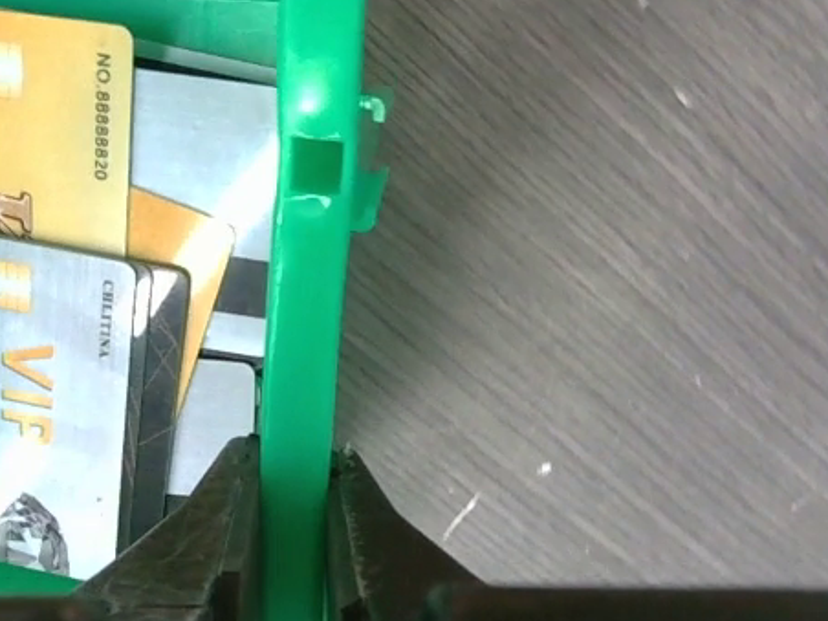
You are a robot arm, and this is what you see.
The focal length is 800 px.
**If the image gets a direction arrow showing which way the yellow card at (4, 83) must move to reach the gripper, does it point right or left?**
right

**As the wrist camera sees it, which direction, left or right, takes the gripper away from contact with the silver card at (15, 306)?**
right

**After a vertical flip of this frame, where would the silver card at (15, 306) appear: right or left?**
left

